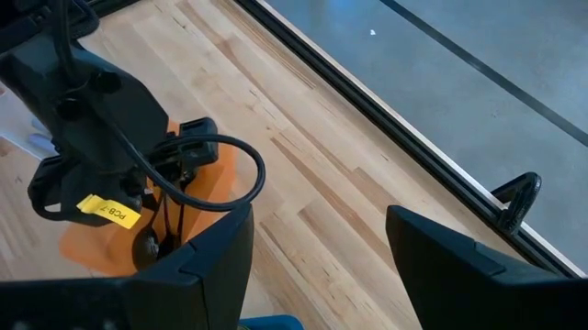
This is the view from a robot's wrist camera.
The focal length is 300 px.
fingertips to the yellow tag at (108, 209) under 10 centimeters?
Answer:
no
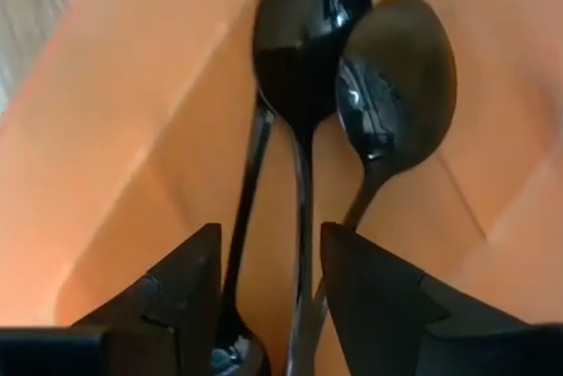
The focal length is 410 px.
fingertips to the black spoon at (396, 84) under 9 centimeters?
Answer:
yes
